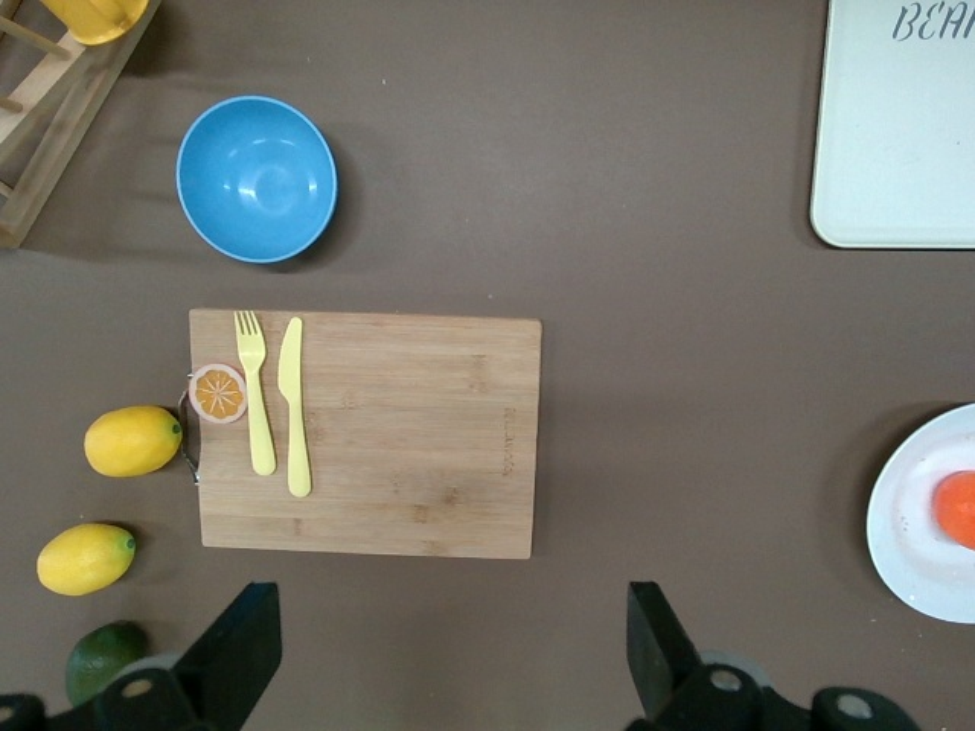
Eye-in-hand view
To pick up the cutting board at pixel (x=421, y=402), how wide is it across? Measure in mm. Format: JSON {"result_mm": 321}
Width of the orange at pixel (x=218, y=392) please. Measure in mm. Format: JSON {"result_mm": 54}
Not the pixel distance, the real one: how far is the plate at pixel (x=930, y=570) from the orange at pixel (x=218, y=392)? Measure in mm. Format: JSON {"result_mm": 724}
Can you tell how far the cutting board at pixel (x=421, y=402) is from the camera? Measure in mm. Format: JSON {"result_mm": 559}
